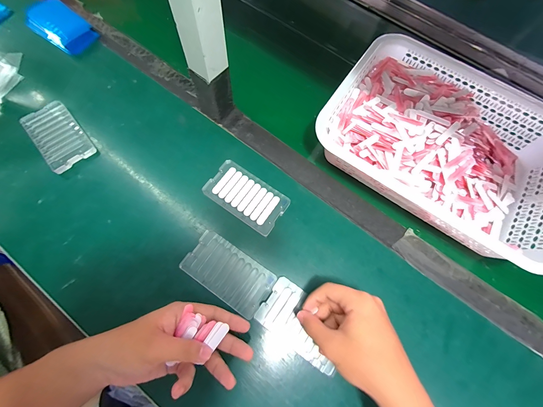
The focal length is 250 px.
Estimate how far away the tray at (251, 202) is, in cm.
38.9
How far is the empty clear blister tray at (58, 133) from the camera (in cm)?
40.9
